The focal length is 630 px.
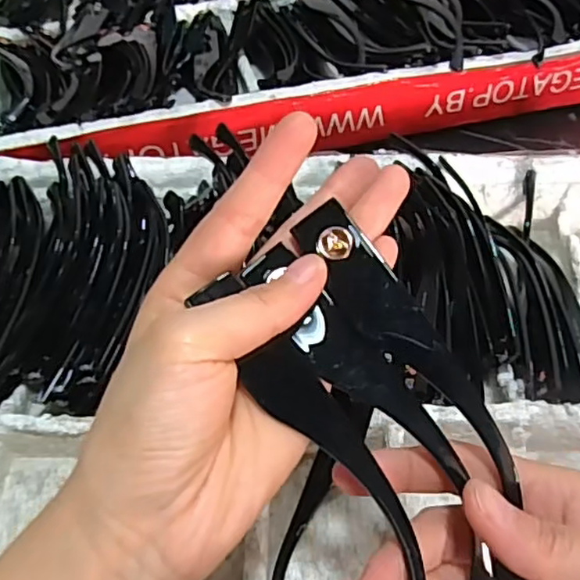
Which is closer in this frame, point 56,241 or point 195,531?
point 195,531

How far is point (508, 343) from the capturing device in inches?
13.21

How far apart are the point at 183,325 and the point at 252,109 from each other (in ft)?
0.995

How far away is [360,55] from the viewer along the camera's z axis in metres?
0.486

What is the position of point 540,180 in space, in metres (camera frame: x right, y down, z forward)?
(0.167, -0.073, 0.411)

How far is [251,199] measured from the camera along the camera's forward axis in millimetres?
210

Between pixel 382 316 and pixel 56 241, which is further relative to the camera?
pixel 56 241

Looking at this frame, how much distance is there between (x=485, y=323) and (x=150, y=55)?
34.7 cm

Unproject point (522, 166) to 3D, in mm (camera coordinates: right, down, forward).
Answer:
(155, -83, 413)

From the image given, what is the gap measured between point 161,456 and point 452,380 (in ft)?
0.316

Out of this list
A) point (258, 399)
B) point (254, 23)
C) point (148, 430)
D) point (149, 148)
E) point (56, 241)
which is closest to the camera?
point (148, 430)

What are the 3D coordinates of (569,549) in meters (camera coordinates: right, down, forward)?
(0.082, 0.076, 0.185)

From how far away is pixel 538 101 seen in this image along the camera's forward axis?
51.5cm

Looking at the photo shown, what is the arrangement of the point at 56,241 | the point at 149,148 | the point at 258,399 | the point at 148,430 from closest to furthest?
the point at 148,430 → the point at 258,399 → the point at 56,241 → the point at 149,148

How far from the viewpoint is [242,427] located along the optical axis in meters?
0.198

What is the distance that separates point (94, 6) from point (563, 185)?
42.1 centimetres

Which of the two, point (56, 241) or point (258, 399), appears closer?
point (258, 399)

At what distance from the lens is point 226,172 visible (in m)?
0.412

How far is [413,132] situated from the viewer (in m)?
0.504

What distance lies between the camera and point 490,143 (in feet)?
1.695

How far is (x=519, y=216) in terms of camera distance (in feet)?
1.379

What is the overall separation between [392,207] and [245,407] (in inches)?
3.39

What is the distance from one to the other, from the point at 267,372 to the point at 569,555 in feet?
0.343
